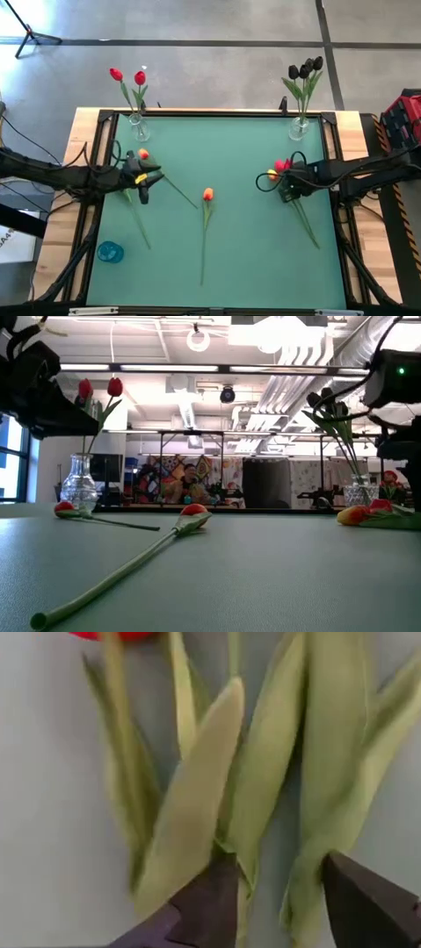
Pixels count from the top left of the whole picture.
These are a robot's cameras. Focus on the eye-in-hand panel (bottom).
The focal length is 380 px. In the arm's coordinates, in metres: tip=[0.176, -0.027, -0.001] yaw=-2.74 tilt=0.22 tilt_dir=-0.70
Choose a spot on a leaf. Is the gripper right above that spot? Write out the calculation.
Leaf: at (188, 816)
Going straight down, the gripper lands at: (290, 868)
Offset right in the picture ≈ -0.026 m
Offset up in the picture ≈ 0.018 m
Picture right, in the arm's axes = (cos(yaw), sin(yaw)) = (cos(-2.74), sin(-2.74)) = (-0.920, -0.391)
Picture up, in the arm's axes = (-sin(yaw), cos(yaw)) = (0.391, -0.920)
Move = offset right × picture right + offset up × picture up = -0.026 × (-0.920, -0.391) + 0.018 × (0.391, -0.920) = (0.031, -0.006) m
New position = tip + move = (0.176, -0.027) + (0.031, -0.006) = (0.207, -0.033) m
Distance to move = √(0.031² + (-0.006)²) = 0.032 m
Lined up (within 0.02 m)? 0.032 ≥ 0.02, so no
